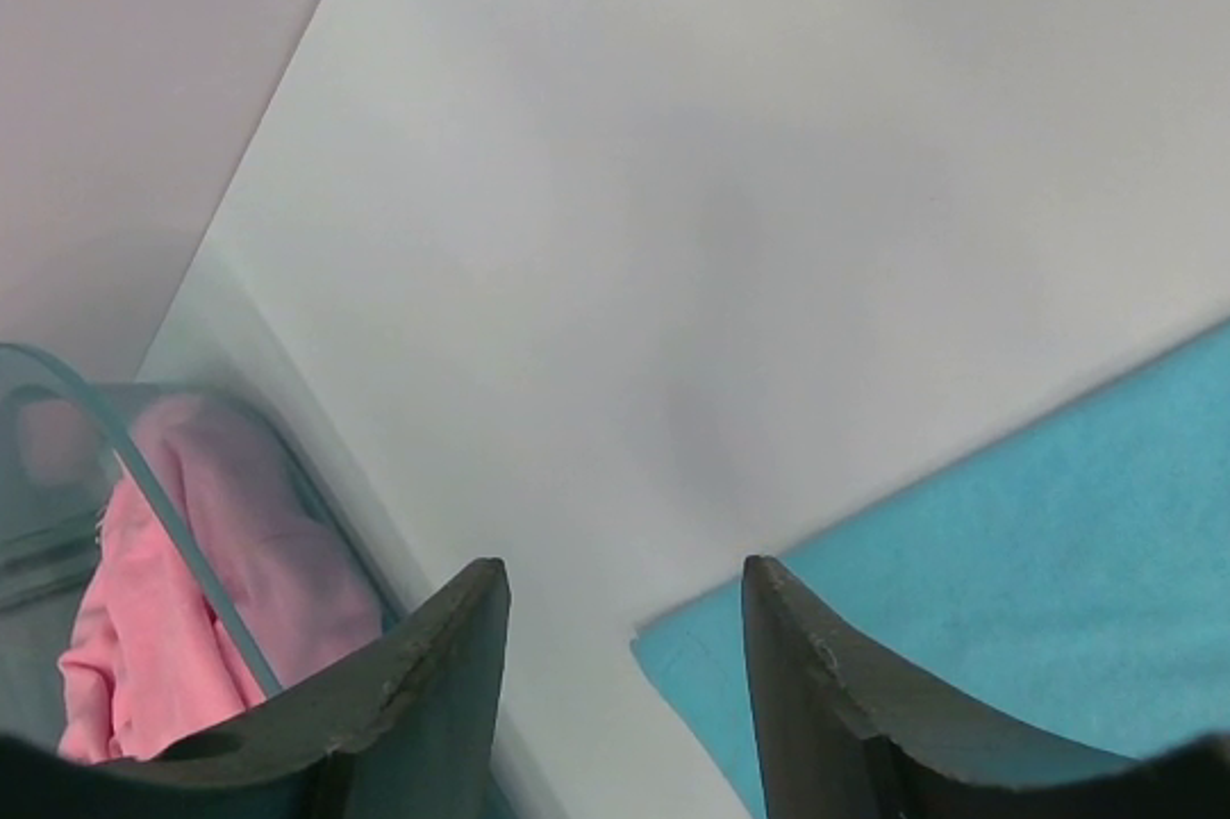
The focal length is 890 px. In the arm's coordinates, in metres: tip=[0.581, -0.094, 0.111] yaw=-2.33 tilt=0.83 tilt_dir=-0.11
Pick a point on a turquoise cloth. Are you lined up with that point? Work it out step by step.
Turquoise cloth: pixel (1126, 574)
Spot straight below the gripper: (821, 446)
Offset right in the picture ~ 0.071 m
Offset up in the picture ~ -0.020 m
Picture right, in the arm's axes = (cos(yaw), sin(yaw)) = (cos(-2.33), sin(-2.33)) = (-0.688, -0.725)
Picture up, in the arm's axes = (-sin(yaw), cos(yaw)) = (0.725, -0.688)
Move = offset right * picture right + offset up * picture up = 0.071 * (-0.688, -0.725) + (-0.020) * (0.725, -0.688) = (-0.063, -0.038) m
Target = tip + move = (0.581, -0.094) + (-0.063, -0.038) = (0.518, -0.132) m
Distance to move = sqrt((-0.063)**2 + (-0.038)**2) = 0.074 m
Lined up (within 0.02 m)? 0.074 >= 0.02, so no
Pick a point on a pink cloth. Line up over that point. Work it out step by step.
Pink cloth: pixel (155, 672)
Spot straight below the gripper: (821, 446)
Offset right in the picture ~ -0.215 m
Offset up in the picture ~ -0.098 m
Picture right, in the arm's axes = (cos(yaw), sin(yaw)) = (cos(-2.33), sin(-2.33)) = (-0.688, -0.725)
Picture up, in the arm's axes = (-sin(yaw), cos(yaw)) = (0.725, -0.688)
Move = offset right * picture right + offset up * picture up = -0.215 * (-0.688, -0.725) + (-0.098) * (0.725, -0.688) = (0.077, 0.223) m
Target = tip + move = (0.581, -0.094) + (0.077, 0.223) = (0.658, 0.129) m
Distance to move = sqrt(0.077**2 + 0.223**2) = 0.236 m
Lined up already (within 0.02 m)? 0.236 >= 0.02, so no
